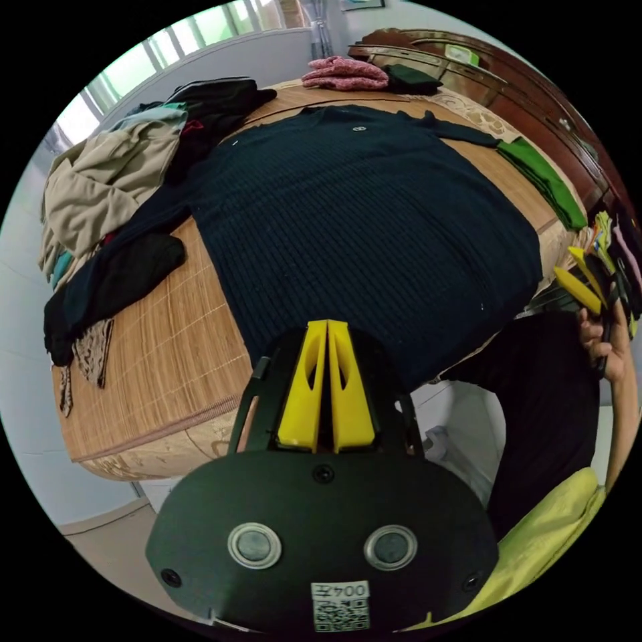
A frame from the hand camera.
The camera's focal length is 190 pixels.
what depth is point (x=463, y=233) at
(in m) The camera is 0.229 m from point (x=463, y=233).
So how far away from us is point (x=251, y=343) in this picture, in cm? Roughly 22.2 cm from the viewpoint.
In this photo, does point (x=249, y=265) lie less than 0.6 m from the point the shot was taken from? yes
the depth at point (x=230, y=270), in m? The camera is 0.251 m from point (x=230, y=270).
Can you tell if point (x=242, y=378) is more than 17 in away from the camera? no
